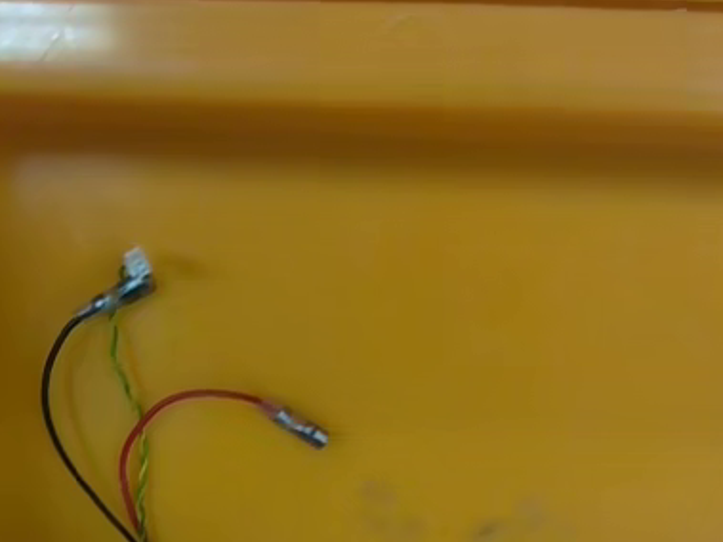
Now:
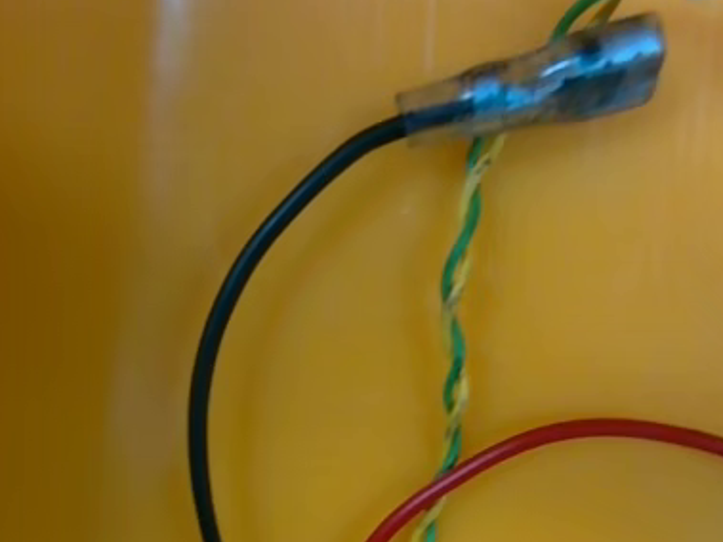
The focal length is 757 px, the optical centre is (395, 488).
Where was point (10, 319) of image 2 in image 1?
out of view
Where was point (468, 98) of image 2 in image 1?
[96, 305]
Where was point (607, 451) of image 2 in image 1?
[191, 402]
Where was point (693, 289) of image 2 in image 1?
[196, 343]
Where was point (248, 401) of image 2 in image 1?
[68, 410]
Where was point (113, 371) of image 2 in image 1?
[21, 409]
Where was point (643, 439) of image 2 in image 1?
[202, 396]
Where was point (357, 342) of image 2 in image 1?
[96, 383]
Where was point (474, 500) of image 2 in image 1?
[154, 429]
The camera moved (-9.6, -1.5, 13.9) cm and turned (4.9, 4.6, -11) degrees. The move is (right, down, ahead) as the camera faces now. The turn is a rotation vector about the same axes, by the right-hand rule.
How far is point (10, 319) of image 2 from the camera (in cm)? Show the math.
Same point in image 1: out of view, so can't triangulate
Depth: about 7.9 cm
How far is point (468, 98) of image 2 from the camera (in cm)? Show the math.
Same point in image 1: (96, 305)
Lens distortion: small
Without the rotation = (96, 305) rotated by (-4.9, -4.6, 11) degrees = (66, 307)
Disparity in x = 66 - 468 = -402 px
Pixels from centre = 66 - 395 = -329 px
Depth = (focal length * move right - pixels from centre * move ahead) / disparity = (757 * (-9.6) - (-329) * 13.9) / (-402) = (-7267.2 - (-4573.1)) / (-402) = -2694.1 / (-402) = 6.7 cm
